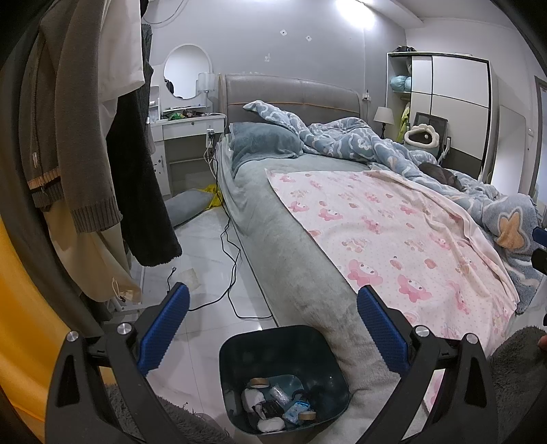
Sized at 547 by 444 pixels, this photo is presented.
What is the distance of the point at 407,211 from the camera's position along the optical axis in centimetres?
52.8

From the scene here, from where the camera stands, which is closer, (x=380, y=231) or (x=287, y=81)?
(x=380, y=231)

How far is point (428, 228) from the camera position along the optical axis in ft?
1.480

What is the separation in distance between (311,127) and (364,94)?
1105mm

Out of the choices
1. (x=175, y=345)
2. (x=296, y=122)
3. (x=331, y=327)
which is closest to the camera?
(x=331, y=327)

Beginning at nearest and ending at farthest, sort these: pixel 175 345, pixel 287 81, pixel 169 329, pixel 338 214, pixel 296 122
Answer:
1. pixel 169 329
2. pixel 338 214
3. pixel 175 345
4. pixel 296 122
5. pixel 287 81

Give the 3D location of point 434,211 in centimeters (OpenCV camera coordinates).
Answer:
(48.6, -4.5, 48.6)

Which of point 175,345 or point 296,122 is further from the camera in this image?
point 296,122

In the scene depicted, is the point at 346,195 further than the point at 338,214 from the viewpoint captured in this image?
Yes

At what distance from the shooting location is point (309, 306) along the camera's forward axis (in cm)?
39.1

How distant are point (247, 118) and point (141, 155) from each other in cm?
129.1

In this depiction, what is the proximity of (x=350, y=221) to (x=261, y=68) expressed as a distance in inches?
72.93

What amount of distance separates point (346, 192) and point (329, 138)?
713 mm

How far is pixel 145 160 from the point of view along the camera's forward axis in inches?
17.06

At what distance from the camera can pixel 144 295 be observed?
0.771 m

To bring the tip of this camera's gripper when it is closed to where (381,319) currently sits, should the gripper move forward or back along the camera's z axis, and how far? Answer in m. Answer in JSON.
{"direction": "back", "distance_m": 0.053}

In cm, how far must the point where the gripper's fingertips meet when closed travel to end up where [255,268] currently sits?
66.0

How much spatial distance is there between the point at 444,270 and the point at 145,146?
2.374ft

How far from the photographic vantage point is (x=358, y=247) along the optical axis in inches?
15.25

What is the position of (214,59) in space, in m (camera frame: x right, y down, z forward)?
(-0.508, -1.488, 1.382)

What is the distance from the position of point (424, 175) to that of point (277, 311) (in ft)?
2.380

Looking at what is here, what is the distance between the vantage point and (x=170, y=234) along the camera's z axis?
55.0cm

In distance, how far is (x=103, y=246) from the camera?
1.162 ft

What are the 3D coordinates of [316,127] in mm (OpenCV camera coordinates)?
(395, -880, 1689)

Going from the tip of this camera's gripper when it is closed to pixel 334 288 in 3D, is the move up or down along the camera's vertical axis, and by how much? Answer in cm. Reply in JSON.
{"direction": "down", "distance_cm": 7.3}

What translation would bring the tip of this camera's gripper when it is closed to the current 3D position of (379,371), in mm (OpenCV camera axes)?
(155, 172, 86)

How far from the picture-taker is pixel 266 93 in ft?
5.160
